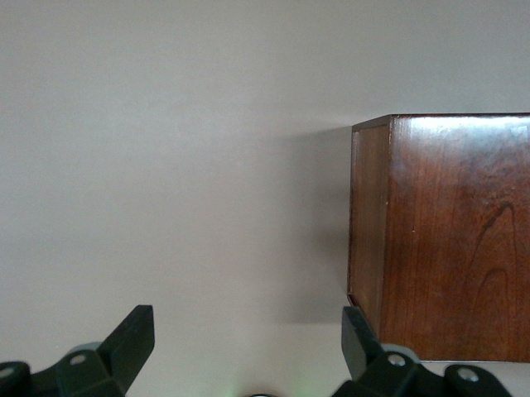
Looking at the image, is the box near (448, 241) situated on the gripper's left or right? I'd say right.
Can you tell how far the box is from the camera? I need it in centimetres. No need to be exact. The box sits about 42 cm away.
